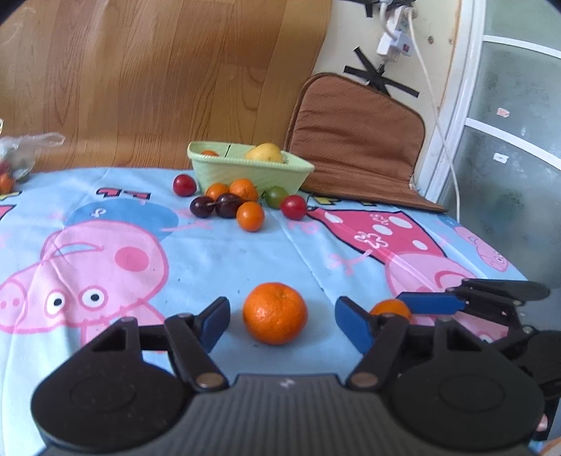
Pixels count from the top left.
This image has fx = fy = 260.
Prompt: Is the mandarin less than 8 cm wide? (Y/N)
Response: Y

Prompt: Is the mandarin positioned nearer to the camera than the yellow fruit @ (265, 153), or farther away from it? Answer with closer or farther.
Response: closer

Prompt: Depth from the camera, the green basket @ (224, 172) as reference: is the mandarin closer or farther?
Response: closer

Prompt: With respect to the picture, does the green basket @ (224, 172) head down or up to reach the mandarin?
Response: down

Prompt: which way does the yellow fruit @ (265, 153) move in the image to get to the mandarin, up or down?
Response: down

